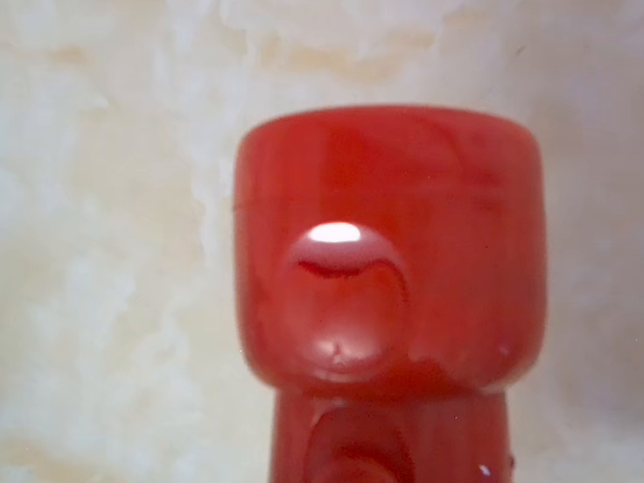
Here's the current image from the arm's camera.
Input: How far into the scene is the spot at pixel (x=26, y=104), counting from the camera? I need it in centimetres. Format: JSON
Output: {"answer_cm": 22.0}
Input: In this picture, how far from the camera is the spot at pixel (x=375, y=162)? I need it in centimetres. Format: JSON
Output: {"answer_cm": 6.9}
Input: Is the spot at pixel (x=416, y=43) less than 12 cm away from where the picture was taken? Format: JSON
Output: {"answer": false}
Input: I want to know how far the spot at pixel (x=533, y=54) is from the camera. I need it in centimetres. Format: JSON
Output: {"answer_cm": 16.0}
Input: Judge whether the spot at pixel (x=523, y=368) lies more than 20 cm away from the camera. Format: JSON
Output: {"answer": false}
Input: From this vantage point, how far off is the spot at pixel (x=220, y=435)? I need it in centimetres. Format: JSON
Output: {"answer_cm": 17.8}
